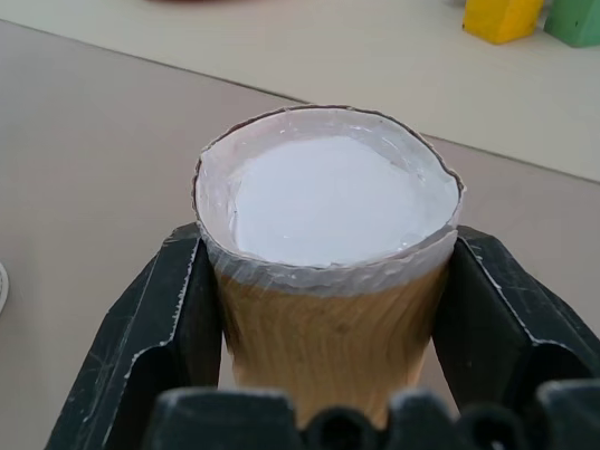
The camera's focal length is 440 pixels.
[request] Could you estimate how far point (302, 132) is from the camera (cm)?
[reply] Its depth is about 10.2 centimetres.
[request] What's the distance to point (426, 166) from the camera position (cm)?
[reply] Roughly 9.1 centimetres.
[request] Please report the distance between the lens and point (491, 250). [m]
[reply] That's 0.078 metres.
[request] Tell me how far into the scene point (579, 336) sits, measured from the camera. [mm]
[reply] Maybe 63 millimetres.
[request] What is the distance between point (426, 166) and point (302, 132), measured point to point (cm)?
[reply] About 2.9 centimetres, straight-line.
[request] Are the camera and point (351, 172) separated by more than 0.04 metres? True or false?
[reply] true
